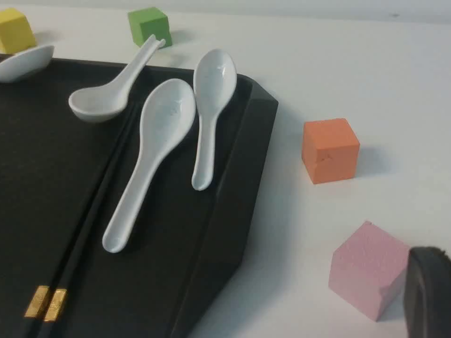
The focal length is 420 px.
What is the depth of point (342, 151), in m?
0.30
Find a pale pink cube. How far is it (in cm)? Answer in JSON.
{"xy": [366, 267], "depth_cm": 23.1}
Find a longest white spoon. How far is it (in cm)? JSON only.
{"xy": [155, 140], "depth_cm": 32.1}
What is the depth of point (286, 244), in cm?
27.2
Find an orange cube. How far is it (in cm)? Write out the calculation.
Location: (330, 149)
Edges: (327, 120), (334, 181)
Span in the image = √((334 - 327)² + (181 - 120)²) = 61 px
True span ≈ 4.5 cm
Depth = focal length × true span / span in the image = 420 × 4.5 / 61 = 31.0 cm
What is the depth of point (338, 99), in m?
0.40
